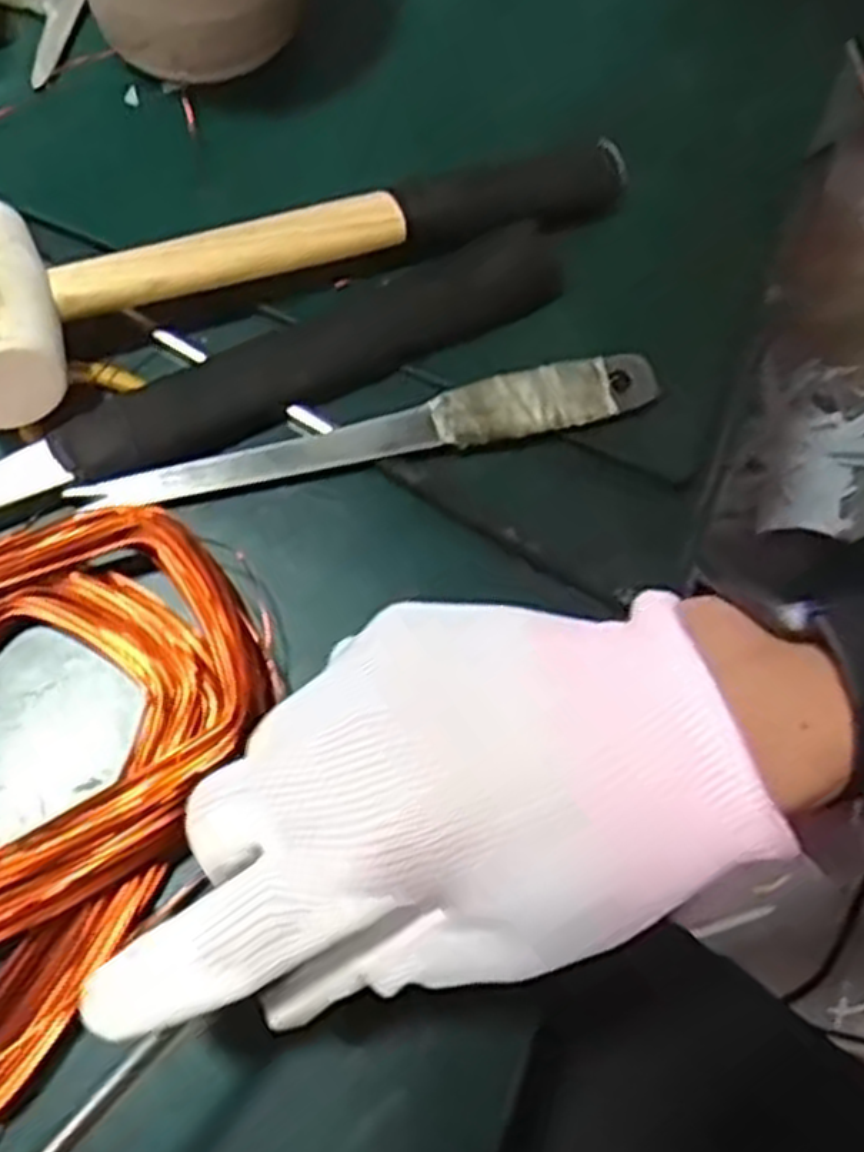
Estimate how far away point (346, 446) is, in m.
0.391
